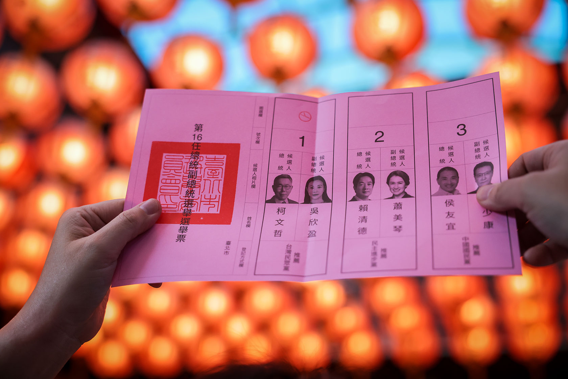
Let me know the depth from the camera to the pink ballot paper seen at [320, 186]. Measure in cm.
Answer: 32.0 centimetres
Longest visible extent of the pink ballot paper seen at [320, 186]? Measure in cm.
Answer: 26.5 centimetres
